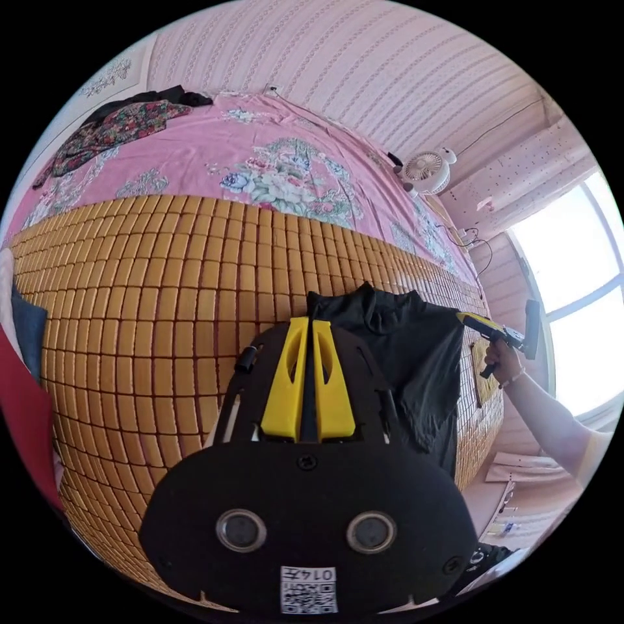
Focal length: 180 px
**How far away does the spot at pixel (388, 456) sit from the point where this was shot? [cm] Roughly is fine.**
5 cm.

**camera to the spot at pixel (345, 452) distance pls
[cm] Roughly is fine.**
5 cm.

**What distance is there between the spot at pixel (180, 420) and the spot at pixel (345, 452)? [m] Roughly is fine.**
0.21 m.

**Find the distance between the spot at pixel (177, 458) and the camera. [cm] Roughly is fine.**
14 cm.

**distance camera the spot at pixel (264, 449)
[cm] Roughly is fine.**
5 cm.

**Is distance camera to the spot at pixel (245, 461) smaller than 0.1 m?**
Yes.

